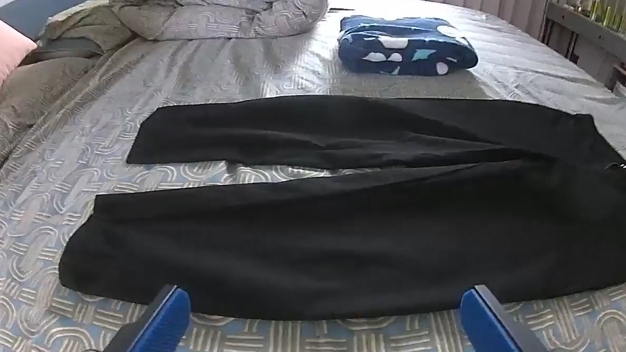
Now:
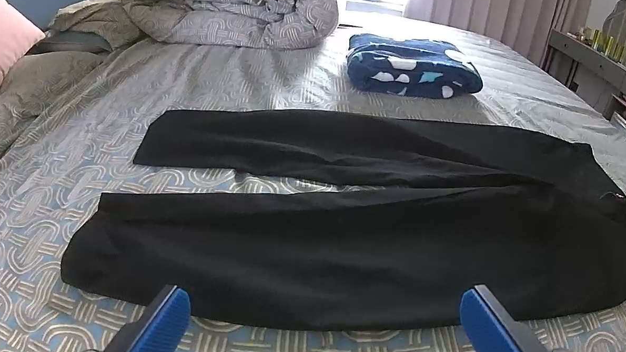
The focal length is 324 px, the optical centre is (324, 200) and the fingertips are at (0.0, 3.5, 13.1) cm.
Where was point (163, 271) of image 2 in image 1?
[156, 268]
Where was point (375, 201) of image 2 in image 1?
[369, 184]
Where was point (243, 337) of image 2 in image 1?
[236, 330]
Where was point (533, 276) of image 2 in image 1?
[538, 254]
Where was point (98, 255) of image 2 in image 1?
[93, 256]
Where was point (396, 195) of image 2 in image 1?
[392, 177]
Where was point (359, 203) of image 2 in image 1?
[353, 186]
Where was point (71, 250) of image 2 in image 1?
[68, 253]
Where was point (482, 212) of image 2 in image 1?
[482, 190]
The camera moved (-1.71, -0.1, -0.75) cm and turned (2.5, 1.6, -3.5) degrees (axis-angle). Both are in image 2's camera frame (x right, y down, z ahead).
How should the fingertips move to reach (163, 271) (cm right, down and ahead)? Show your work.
In image 1: (156, 268)
Lens distortion: too large to triangulate
Depth ~ 25.4 cm
Right of the camera ~ -14.1 cm
Down from the camera ~ 6.2 cm
Offset = (right, down, depth) - fingertips = (-14.1, 6.2, 25.4) - (0.0, 3.5, 13.1) = (-14.1, 2.7, 12.3) cm
Is that point where the fingertips would close? no
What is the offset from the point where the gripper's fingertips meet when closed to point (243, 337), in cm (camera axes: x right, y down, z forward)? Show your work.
In image 1: (236, 330)
Lens distortion: noticeable, but triangulation still works here
With the camera's turn undone = (236, 330) rotated by (-2.5, -1.6, 3.5) degrees = (216, 342)
Disparity in x = 216 - 243 = -27 px
Pixels from centre = 216 - 324 = -108 px
Depth = (focal length * move right - pixels from centre * move ahead) / disparity = (324 * (-1.71) - (-108) * (-0.75)) / (-27) = (-554.04 - 81) / (-27) = -635.04 / (-27) = 23.5 cm
Right of the camera ~ -6.4 cm
Down from the camera ~ 10.9 cm
Offset = (right, down, depth) - fingertips = (-6.4, 10.9, 23.5) - (0.0, 3.5, 13.1) = (-6.4, 7.4, 10.4) cm
Is that point where the fingertips would close? no
